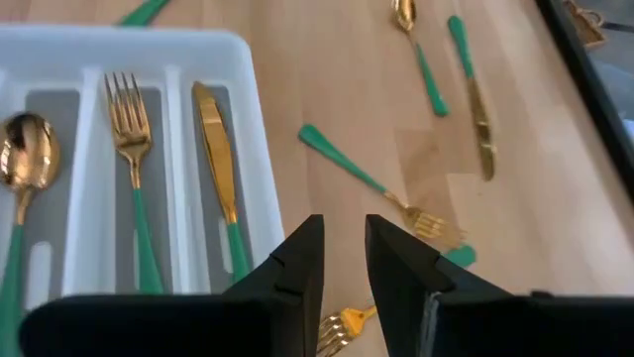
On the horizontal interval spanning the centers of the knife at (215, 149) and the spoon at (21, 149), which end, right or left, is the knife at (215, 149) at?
Right.
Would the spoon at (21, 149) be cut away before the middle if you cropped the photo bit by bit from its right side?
No.
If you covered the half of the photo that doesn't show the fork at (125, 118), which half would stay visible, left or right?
Left.
